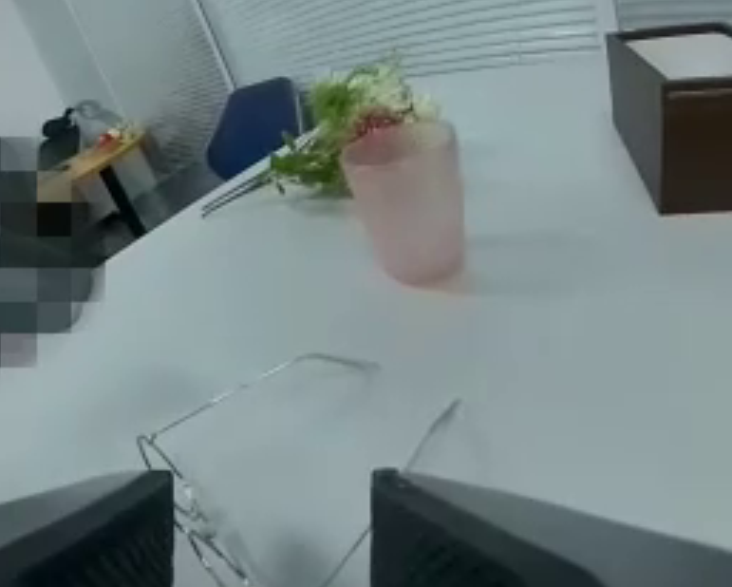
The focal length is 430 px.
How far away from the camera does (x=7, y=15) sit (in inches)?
78.38

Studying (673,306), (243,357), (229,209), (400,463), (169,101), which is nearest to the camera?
(400,463)

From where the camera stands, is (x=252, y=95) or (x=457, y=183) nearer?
(x=457, y=183)

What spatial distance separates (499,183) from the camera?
39.4 cm

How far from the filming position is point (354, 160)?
0.957 feet

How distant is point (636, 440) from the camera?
0.179 meters

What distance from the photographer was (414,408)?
0.226m

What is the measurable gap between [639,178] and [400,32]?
68.2cm

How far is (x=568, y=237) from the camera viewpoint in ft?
1.003

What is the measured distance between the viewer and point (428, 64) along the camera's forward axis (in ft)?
2.758

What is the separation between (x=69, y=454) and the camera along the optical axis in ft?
0.808

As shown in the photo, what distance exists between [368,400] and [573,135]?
1.216 ft

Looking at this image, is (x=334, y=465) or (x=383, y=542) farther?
(x=334, y=465)

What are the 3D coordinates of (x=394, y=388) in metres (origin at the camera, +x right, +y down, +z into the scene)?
(0.016, 0.053, 0.241)

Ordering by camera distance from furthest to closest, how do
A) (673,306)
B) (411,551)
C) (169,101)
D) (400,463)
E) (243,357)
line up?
(169,101), (243,357), (673,306), (400,463), (411,551)

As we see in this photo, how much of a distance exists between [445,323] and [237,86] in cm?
128.7

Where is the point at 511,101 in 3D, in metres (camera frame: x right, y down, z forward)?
(0.208, -0.261, 0.569)

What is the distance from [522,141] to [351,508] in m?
0.413

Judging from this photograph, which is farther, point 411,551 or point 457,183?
point 457,183

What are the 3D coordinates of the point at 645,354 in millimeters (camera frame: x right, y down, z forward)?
(144, 32, 212)

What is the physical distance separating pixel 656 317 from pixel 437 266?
136 mm

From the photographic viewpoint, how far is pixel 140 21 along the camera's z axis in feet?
4.348

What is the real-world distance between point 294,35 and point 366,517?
112.2 cm
